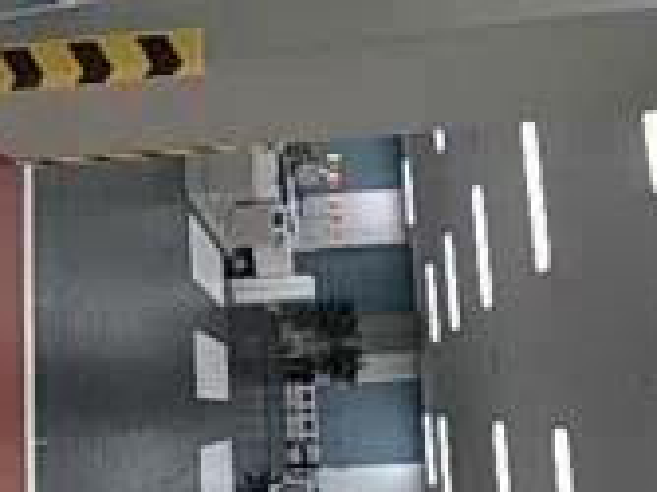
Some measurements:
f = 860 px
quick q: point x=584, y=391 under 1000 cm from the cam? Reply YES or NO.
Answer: YES
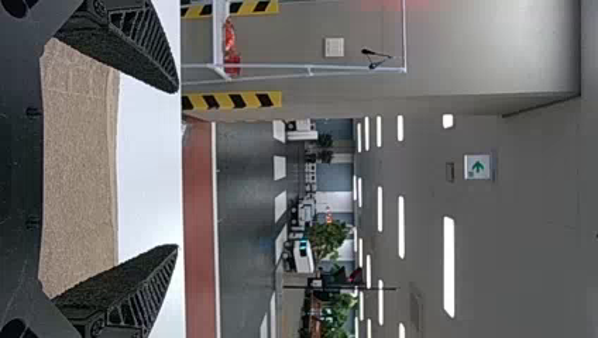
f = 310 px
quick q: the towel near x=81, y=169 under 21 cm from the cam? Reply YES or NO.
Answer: NO
